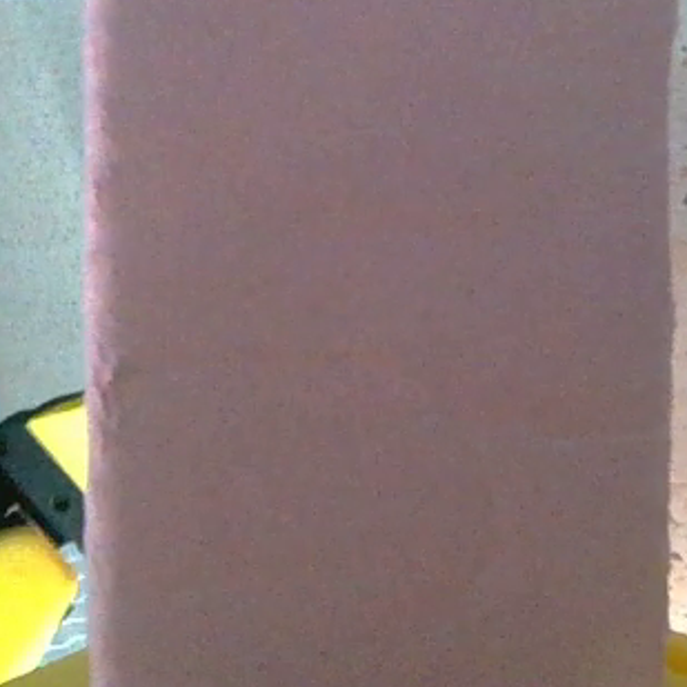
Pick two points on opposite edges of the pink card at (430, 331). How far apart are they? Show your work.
Real span ~ 3.9 cm
Edges: (90, 331), (670, 331)
Span in pixels = 670 - 90 = 580 px
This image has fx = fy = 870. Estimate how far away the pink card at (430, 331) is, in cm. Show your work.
Distance from the camera = focal length * real span / span in pixels = 870 * 3.9 / 580 = 5.8 cm
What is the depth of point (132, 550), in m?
0.055
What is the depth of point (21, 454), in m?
0.269
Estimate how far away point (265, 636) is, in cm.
5.7
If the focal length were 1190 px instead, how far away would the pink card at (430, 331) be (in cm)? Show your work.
Distance from the camera = focal length * real span / span in pixels = 1190 * 3.9 / 580 = 8.0 cm
